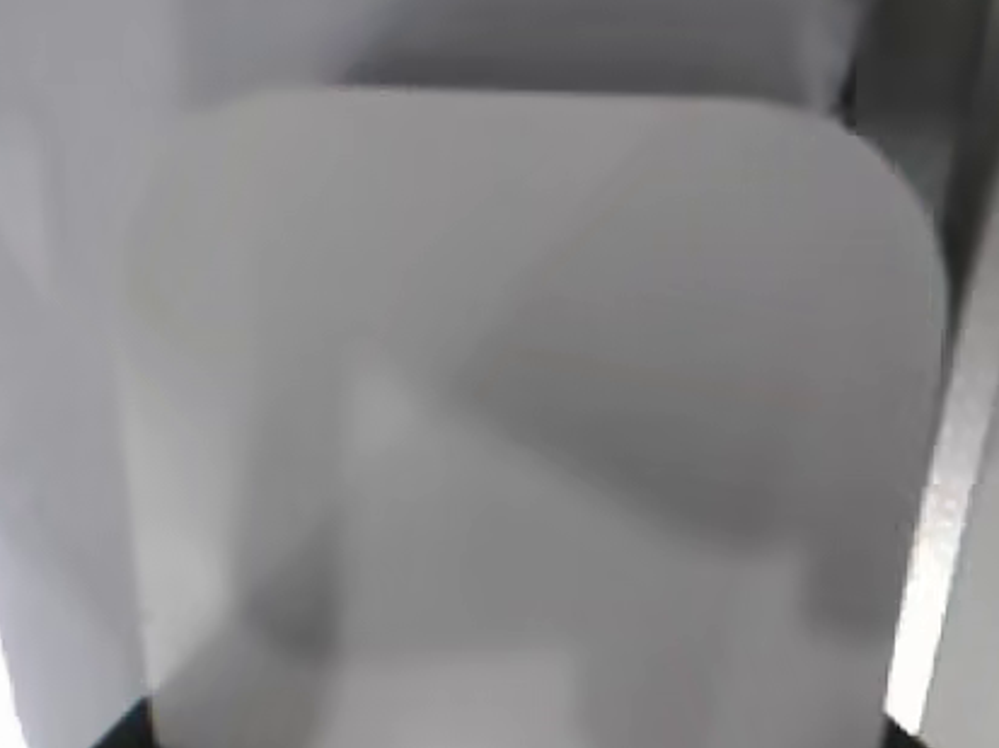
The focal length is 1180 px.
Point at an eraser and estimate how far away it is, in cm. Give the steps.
Location: (535, 587)
Endpoints: (148, 616), (893, 616)
Span in pixels = 893 - 148 = 745 px
Real span ≈ 6.0 cm
Depth = focal length * real span / span in pixels = 1180 * 6.0 / 745 = 9.5 cm
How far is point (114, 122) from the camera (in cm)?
11.0
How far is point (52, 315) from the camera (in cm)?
12.1
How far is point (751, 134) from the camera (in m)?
0.082
